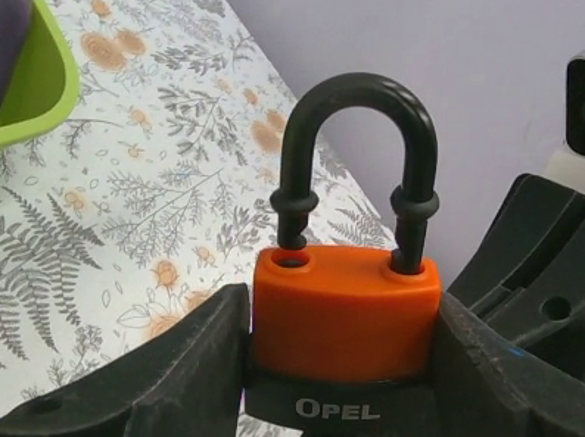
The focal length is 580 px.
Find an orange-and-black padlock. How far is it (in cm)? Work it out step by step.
Location: (344, 314)
Opposite edges: (336, 431), (364, 74)
Apparent span = √((364 - 336)² + (431 - 74)²) = 358 px
Actual span ≈ 7.9 cm
Depth = focal length × actual span / apparent span = 580 × 7.9 / 358 = 12.8 cm
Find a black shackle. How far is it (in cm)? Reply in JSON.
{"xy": [416, 203], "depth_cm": 11.9}
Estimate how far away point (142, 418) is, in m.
0.069
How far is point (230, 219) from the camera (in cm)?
50.7
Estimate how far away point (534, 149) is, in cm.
66.7
